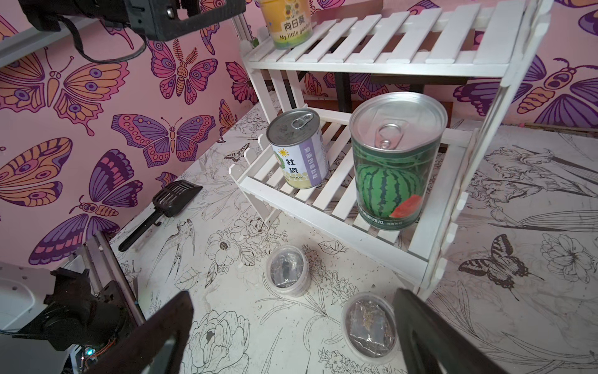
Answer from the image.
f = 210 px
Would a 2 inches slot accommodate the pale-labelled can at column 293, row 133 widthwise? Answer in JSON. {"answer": false}
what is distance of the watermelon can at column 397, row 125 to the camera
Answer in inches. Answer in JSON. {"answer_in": 7.0}
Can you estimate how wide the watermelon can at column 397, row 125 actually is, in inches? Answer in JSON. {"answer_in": 2.7}
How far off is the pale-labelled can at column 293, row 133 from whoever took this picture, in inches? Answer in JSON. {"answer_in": 10.9}
